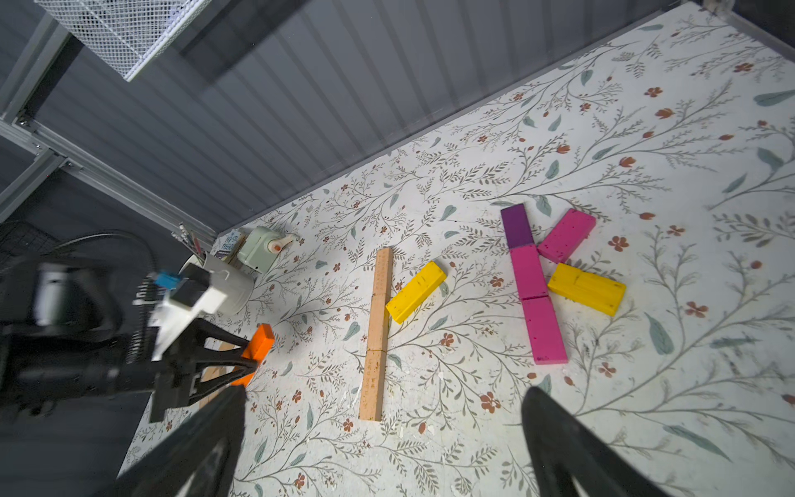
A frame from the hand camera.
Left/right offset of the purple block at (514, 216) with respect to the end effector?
About 166mm to the right, I think.
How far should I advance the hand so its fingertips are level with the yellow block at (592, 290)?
168mm more.
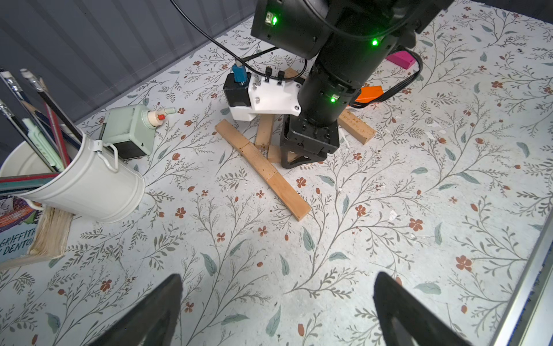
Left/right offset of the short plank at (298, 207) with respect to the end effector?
About 32mm to the right, I think.
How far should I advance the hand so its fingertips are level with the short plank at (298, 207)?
167mm more.
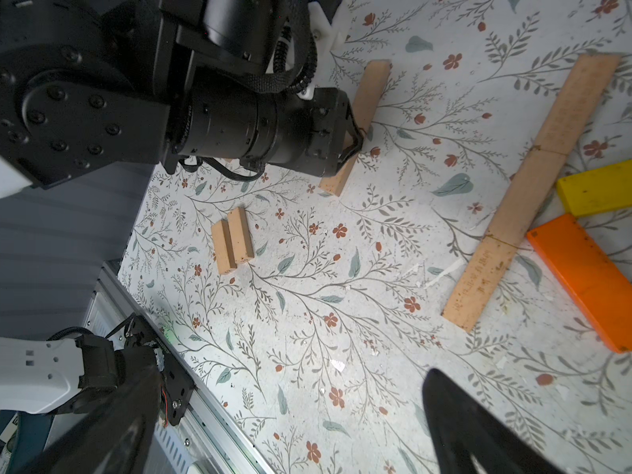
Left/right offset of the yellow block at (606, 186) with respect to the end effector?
About 224mm to the right, I think.
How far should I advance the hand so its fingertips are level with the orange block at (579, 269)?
100mm more.
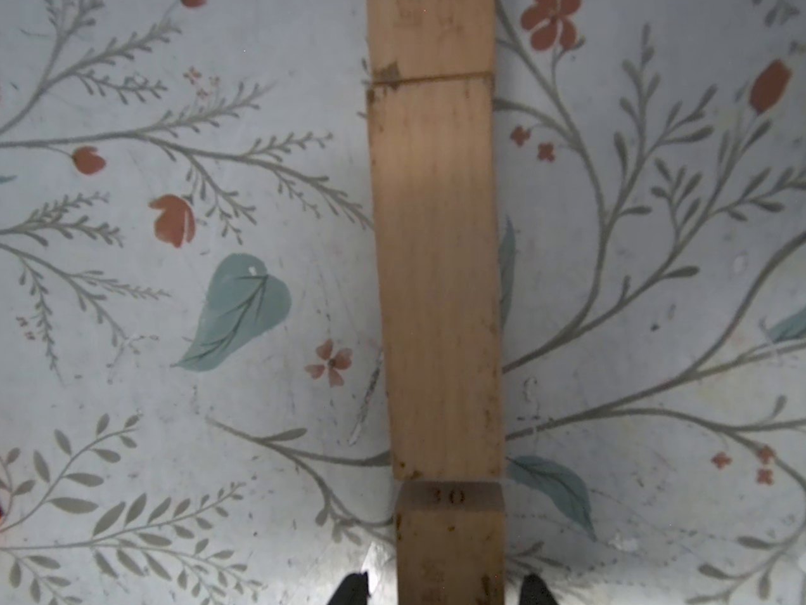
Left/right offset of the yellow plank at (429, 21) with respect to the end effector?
About 4mm to the left, I think.
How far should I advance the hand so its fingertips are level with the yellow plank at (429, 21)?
34mm more.
